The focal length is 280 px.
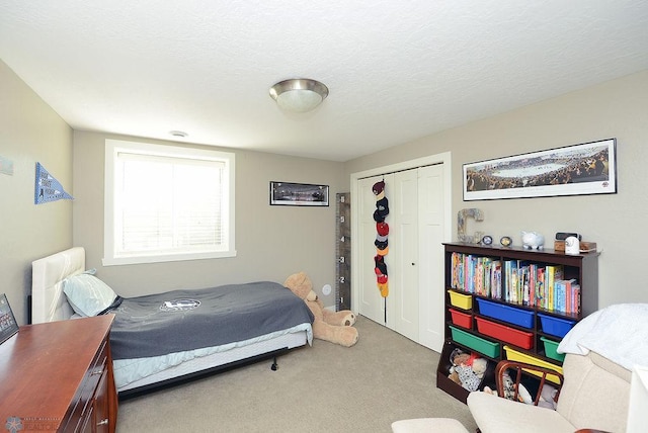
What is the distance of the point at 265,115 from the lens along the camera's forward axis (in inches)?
98.9

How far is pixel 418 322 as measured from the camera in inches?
130

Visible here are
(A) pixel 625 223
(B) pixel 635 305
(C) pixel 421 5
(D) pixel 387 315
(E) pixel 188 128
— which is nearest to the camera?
(C) pixel 421 5

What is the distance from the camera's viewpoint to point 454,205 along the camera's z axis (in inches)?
113

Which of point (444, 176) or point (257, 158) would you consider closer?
point (444, 176)

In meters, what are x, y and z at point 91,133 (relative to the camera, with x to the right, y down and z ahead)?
(-2.45, -0.88, 2.97)

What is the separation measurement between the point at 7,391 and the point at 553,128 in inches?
133

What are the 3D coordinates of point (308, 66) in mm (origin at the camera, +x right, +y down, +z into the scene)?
(-94, -899, 1681)

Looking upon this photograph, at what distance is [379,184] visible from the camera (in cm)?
372

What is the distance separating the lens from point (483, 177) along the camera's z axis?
2.60m

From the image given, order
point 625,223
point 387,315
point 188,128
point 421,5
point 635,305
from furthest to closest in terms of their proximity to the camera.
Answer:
point 387,315 → point 188,128 → point 625,223 → point 635,305 → point 421,5

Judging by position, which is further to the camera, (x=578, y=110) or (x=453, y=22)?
(x=578, y=110)

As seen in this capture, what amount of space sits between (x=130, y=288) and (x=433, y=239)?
3.41m

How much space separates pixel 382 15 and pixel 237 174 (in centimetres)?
284

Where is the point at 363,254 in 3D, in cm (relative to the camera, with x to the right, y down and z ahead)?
(59, 56, 418)

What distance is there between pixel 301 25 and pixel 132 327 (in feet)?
8.14

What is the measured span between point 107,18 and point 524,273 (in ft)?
9.55

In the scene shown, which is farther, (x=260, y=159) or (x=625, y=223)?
(x=260, y=159)

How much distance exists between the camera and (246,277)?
3.78 meters

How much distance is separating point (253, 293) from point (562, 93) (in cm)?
333

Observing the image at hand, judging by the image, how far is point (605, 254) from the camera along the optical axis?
1903 millimetres

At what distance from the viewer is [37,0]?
1.17 metres

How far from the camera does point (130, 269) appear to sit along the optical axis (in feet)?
10.3
